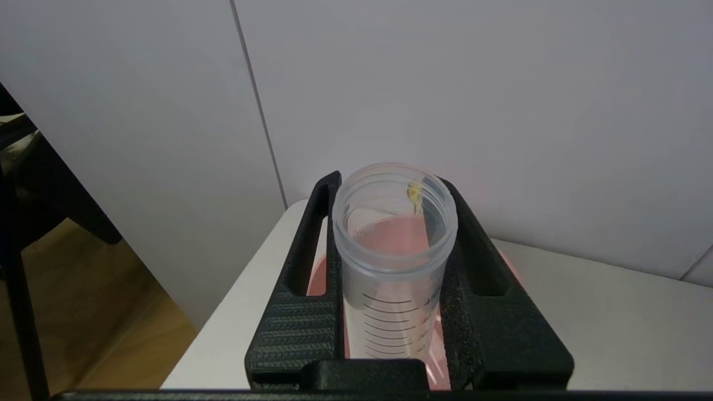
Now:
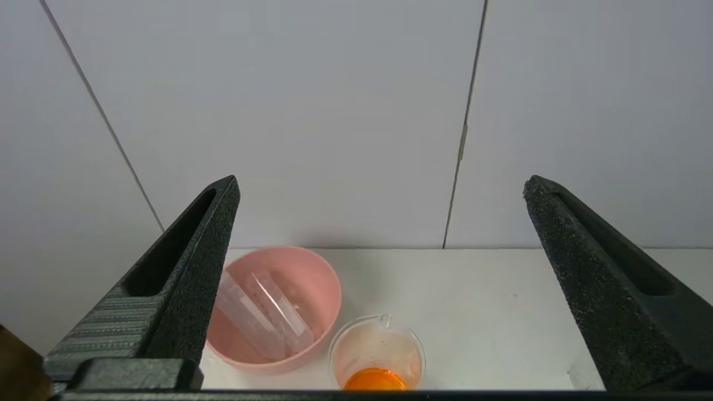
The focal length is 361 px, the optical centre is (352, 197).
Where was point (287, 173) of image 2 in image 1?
[463, 112]
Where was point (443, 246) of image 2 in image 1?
[682, 278]
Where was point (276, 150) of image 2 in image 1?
[459, 71]
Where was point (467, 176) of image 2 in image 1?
out of view
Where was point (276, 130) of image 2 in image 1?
[471, 33]
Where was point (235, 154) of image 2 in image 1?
[393, 70]
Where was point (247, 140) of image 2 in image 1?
[417, 48]
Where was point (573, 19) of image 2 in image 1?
out of view
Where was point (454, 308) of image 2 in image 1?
out of view
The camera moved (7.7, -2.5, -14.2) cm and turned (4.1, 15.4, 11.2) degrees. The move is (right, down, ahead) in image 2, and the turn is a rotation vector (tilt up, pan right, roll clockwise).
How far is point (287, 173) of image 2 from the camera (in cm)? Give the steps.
Same point in image 1: (463, 112)
Lens distortion: small
Corrected for the turn = (463, 112) rotated by (-4.1, -15.4, -11.2) degrees = (347, 132)
Shift in x = 347 - 287 = 60 px
Pixels from centre = 347 - 352 = -5 px
Depth = (focal length * move right - pixels from centre * move ahead) / shift = (361 * 7.7 - (-5) * (-14.2)) / 60 = (2779.7 - 71) / 60 = 2708.7 / 60 = 45.1 cm
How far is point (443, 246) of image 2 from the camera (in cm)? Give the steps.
Same point in image 1: (682, 278)
Lens distortion: small
Corrected for the turn = (682, 278) rotated by (-4.1, -15.4, -11.2) degrees = (548, 242)
Shift in x = 548 - 443 = 105 px
Pixels from centre = 548 - 352 = 196 px
Depth = (focal length * move right - pixels from centre * move ahead) / shift = (361 * 7.7 - 196 * (-14.2)) / 105 = (2779.7 - (-2783.2)) / 105 = 5562.9 / 105 = 53.0 cm
